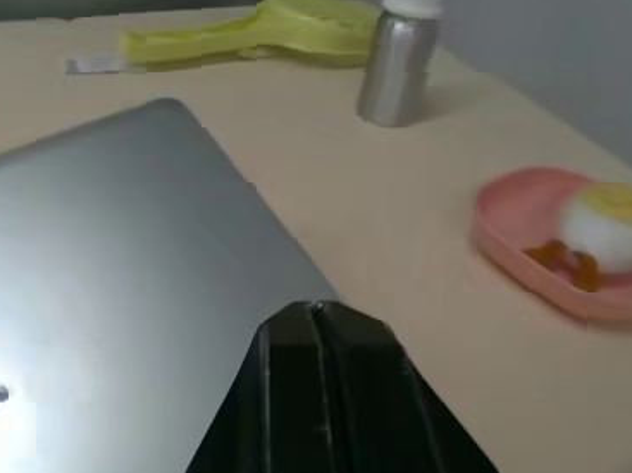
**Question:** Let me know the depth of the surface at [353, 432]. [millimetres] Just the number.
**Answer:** 66

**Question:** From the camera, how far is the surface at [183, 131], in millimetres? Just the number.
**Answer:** 317

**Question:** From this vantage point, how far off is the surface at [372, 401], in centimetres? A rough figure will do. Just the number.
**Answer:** 7

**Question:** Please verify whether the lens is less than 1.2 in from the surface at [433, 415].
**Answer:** no

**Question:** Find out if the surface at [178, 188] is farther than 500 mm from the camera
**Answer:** no

